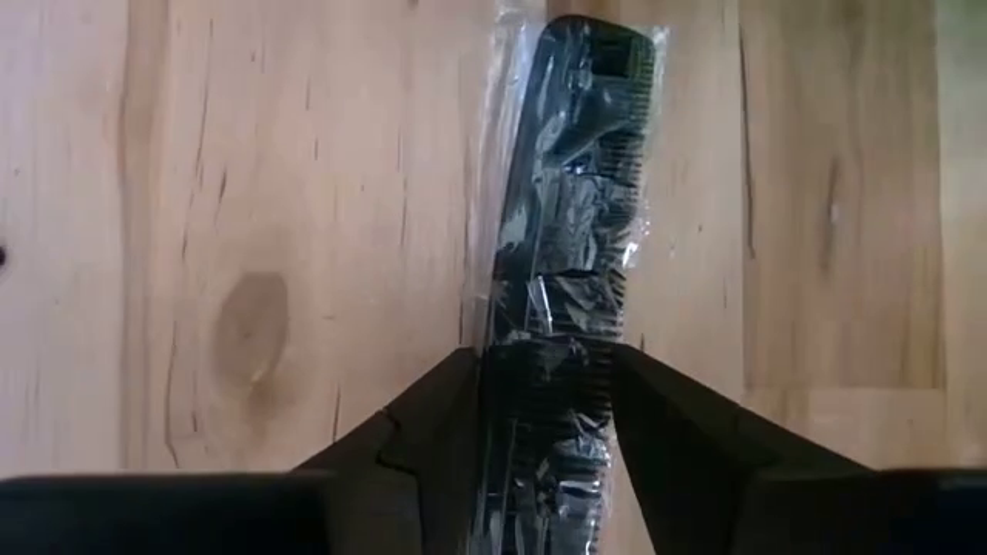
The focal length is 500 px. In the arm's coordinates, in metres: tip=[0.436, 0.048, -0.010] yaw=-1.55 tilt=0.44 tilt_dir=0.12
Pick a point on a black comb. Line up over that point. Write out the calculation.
Black comb: at (574, 178)
Going straight down, the gripper lands at: (552, 366)
Offset right in the image ≈ 0.004 m
Offset up in the image ≈ 0.036 m
Image right, in the arm's axes = (cos(yaw), sin(yaw)) = (cos(-1.55), sin(-1.55)) = (0.021, -1.000)
Image up, in the arm's axes = (-sin(yaw), cos(yaw)) = (1.000, 0.021)
Move = offset right * image right + offset up * image up = 0.004 * (0.021, -1.000) + 0.036 * (1.000, 0.021) = (0.036, -0.003) m
Target = tip + move = (0.436, 0.048) + (0.036, -0.003) = (0.472, 0.045) m
Length of the move = sqrt(0.036^2 + (-0.003)^2) = 0.036 m
Lined up already (within 0.02 m)? 0.036 >= 0.02, so no
